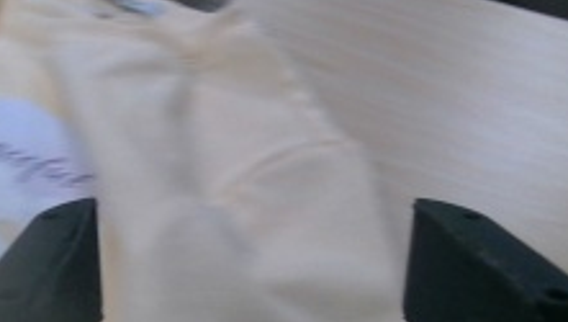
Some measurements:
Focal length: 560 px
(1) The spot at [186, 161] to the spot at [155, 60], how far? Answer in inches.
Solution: The distance is about 2.3 in.
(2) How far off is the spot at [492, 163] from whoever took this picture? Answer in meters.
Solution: Maybe 0.267 m.
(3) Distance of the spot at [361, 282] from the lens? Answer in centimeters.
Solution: Close to 20.4 cm.
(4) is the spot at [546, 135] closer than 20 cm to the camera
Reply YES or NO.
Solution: NO
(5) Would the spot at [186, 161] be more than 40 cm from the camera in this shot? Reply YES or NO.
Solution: NO
